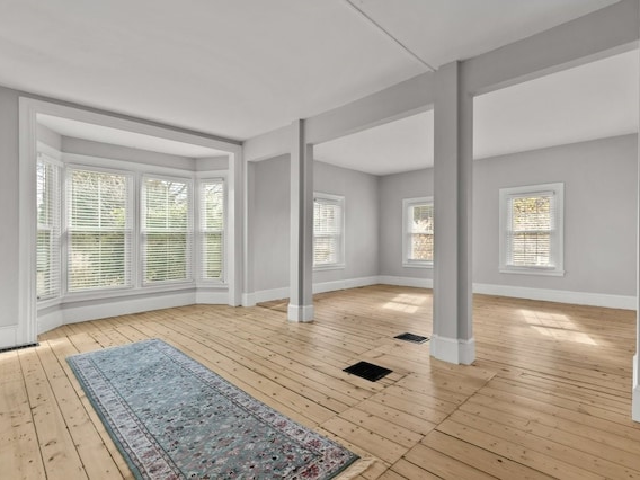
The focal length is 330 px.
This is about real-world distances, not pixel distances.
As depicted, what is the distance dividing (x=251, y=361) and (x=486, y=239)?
5.50 m

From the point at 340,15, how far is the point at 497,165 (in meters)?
5.34

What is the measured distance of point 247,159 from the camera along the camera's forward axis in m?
5.78

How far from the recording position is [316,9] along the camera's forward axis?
241 centimetres

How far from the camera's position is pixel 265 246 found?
20.3ft

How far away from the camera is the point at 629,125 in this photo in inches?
186

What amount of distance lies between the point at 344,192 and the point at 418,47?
4995 millimetres

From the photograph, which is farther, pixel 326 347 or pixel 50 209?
pixel 50 209

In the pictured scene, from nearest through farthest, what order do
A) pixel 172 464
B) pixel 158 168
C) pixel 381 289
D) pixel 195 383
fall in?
pixel 172 464, pixel 195 383, pixel 158 168, pixel 381 289

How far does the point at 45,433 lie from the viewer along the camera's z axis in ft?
7.03

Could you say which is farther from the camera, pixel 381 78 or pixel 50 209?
pixel 50 209

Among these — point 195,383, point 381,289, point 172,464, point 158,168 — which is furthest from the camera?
point 381,289

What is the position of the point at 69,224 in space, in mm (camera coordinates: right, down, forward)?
(-3542, -215, 4894)

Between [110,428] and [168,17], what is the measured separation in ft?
9.43

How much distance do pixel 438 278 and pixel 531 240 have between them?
13.7ft

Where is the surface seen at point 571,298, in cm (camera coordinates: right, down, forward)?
(448, 103, 569)

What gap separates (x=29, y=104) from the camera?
12.7 feet

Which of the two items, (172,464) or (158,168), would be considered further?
(158,168)

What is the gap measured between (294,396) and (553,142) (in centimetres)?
600

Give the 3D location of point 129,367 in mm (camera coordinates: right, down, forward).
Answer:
(-1755, 1180, 3158)

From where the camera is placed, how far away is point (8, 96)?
12.4 feet

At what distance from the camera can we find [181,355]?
3.44m

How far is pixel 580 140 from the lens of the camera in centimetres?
547
